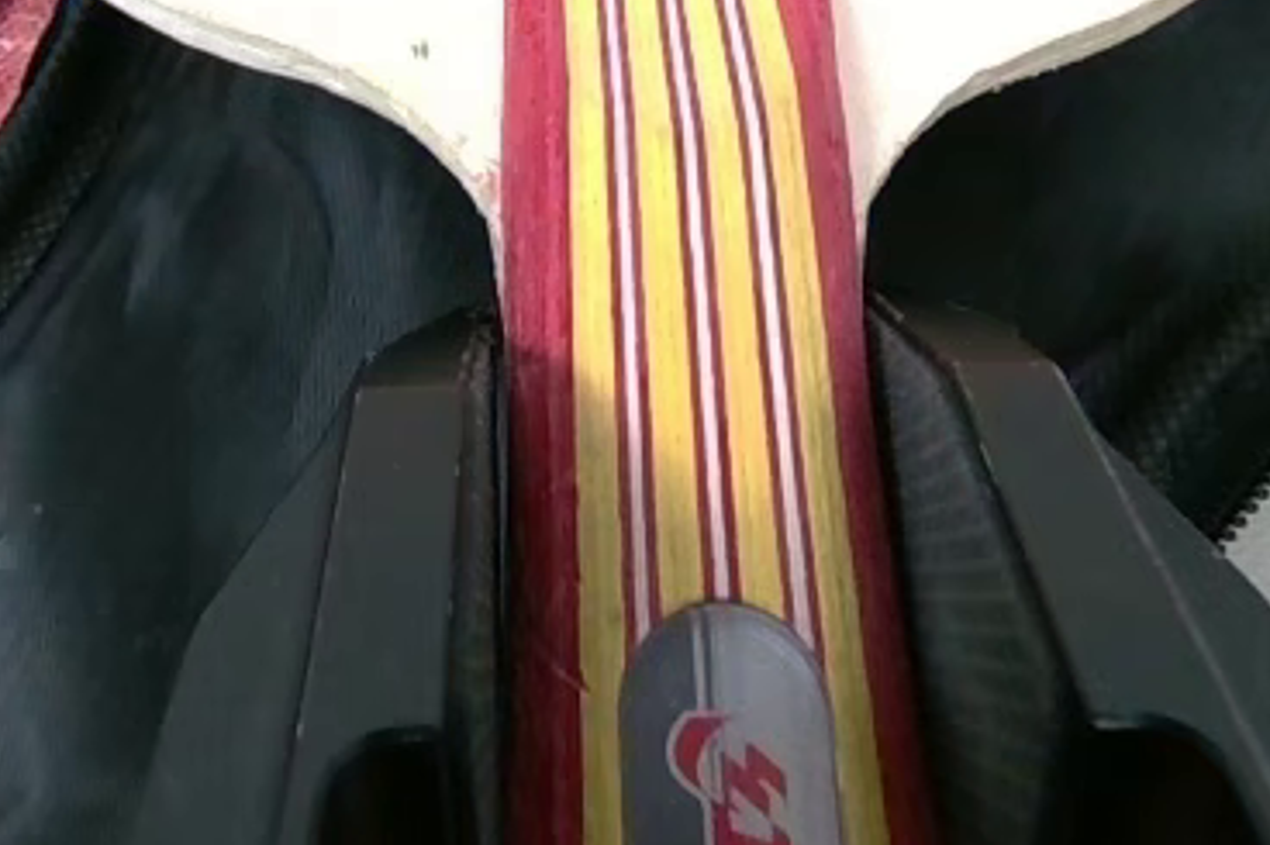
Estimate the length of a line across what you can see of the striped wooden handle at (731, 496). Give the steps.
Real size ≈ 2.2 cm
Endpoints: (517, 504), (883, 492)
Apparent size = √((883 - 517)² + (504 - 492)²) = 366 px
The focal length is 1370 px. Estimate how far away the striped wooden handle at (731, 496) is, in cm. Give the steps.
Distance from the camera = focal length · real size / apparent size = 1370 · 2.2 / 366 = 8.2 cm
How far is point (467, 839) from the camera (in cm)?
6.0
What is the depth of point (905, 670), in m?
0.075
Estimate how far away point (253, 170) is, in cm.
14.8
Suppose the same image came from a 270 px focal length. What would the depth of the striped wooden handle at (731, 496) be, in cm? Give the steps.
Distance from the camera = focal length · real size / apparent size = 270 · 2.2 / 366 = 1.6 cm
